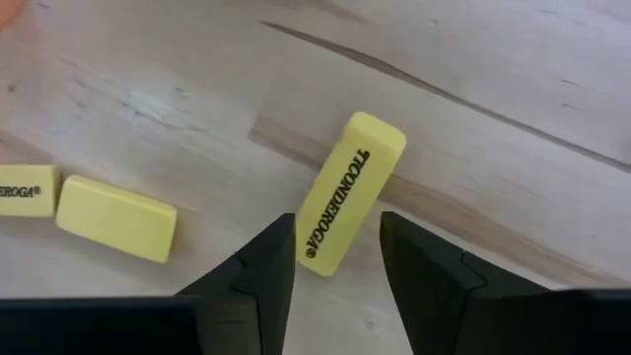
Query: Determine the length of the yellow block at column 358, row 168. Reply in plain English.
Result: Maybe 2.3in.
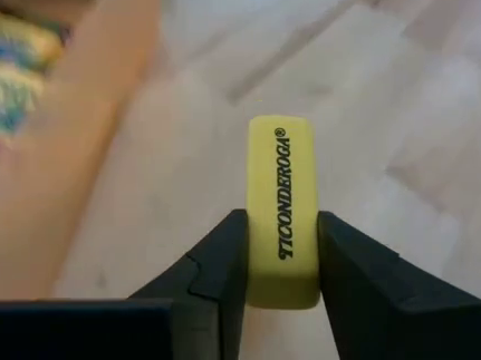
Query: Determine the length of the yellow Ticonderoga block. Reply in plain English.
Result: Maybe 2.3in.
